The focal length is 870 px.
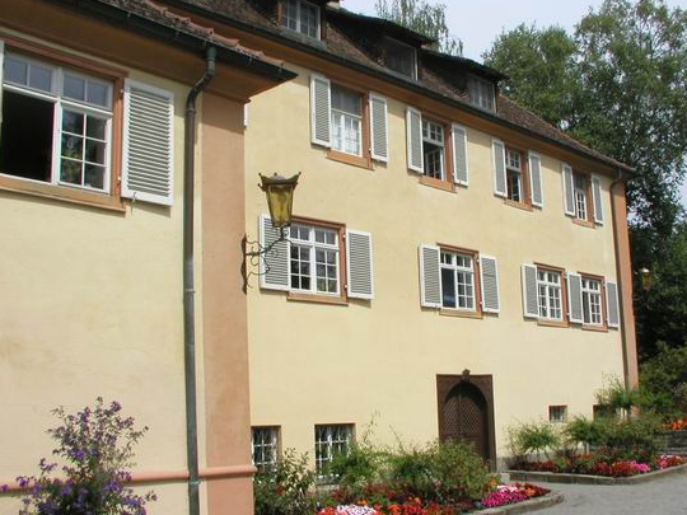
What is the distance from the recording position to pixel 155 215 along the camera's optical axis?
359 inches

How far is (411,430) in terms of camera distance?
16.1 metres

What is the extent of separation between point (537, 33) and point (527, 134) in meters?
16.6

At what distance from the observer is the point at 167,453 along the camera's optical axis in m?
8.71

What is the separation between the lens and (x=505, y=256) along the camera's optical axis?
1938 cm

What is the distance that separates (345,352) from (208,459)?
6080 millimetres

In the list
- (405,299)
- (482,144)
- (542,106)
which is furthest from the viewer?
(542,106)

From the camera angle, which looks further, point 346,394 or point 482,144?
point 482,144

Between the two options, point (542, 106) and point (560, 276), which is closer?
point (560, 276)

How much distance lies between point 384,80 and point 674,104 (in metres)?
19.0

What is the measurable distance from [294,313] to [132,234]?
5.54m

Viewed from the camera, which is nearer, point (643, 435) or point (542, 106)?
point (643, 435)

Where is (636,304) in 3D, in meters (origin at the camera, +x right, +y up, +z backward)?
(10.94, -1.76, -32.22)

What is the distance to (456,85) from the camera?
2028 cm

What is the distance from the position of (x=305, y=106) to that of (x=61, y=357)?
8.23 metres

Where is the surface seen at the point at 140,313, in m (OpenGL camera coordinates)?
(-2.02, -0.56, -8.78)

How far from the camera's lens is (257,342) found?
13.4 m

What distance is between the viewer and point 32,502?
7581 millimetres

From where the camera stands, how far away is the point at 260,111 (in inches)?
568

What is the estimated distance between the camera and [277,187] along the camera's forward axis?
1007 centimetres

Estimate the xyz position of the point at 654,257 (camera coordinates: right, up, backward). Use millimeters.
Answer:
(11652, 2, -32349)

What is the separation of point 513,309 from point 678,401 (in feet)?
23.3

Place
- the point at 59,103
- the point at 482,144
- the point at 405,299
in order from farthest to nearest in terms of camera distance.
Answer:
the point at 482,144 > the point at 405,299 > the point at 59,103
